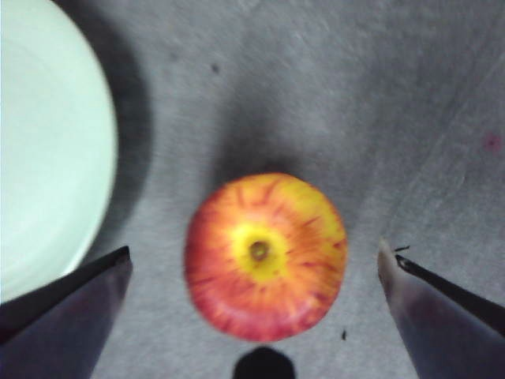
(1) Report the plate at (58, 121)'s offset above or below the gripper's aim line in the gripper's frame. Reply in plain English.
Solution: Roughly 1.4 in up.
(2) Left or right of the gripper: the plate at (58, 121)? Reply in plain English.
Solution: It's left for the plate at (58, 121).
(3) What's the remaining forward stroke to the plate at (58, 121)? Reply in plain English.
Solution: 3.1 in in the pointing direction.
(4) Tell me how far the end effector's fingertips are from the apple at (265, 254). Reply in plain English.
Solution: Roughly 0.2 in.
